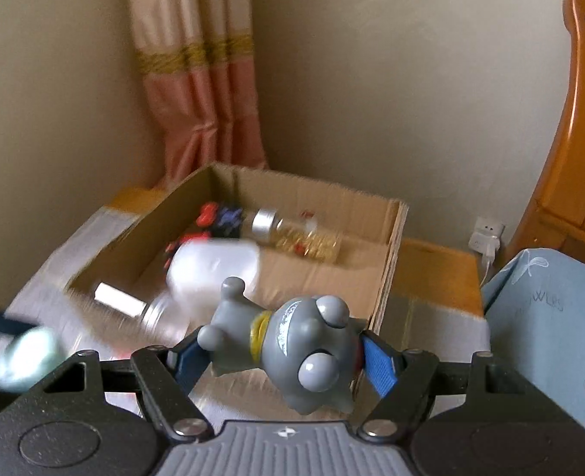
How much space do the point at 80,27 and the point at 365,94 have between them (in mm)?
684

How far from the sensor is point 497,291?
0.638m

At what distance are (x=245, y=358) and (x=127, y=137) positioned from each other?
0.705 metres

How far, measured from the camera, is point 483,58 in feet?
1.833

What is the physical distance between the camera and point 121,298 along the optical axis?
252 millimetres

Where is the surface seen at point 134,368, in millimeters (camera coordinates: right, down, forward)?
(-44, 36, 77)

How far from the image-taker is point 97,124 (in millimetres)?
569

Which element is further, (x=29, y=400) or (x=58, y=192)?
(x=58, y=192)

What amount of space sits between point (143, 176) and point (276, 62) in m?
0.469

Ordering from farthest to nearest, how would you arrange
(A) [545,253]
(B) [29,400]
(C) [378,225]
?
(A) [545,253]
(C) [378,225]
(B) [29,400]

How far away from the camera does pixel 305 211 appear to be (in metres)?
0.396

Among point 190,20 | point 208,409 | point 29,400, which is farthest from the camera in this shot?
point 190,20

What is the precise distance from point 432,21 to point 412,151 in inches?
13.94

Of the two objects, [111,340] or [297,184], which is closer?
[111,340]

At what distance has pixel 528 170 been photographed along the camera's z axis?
64.7 centimetres

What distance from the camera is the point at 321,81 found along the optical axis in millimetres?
785

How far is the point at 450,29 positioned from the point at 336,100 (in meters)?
0.363

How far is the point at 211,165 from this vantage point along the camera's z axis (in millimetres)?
400

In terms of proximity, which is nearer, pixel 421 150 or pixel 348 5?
pixel 348 5

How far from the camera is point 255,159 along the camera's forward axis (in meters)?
0.789

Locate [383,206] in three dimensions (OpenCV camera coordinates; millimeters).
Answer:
(102, -37, 354)

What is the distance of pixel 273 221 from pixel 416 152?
60.0cm

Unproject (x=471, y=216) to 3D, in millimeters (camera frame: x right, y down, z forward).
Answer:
(503, -66, 808)
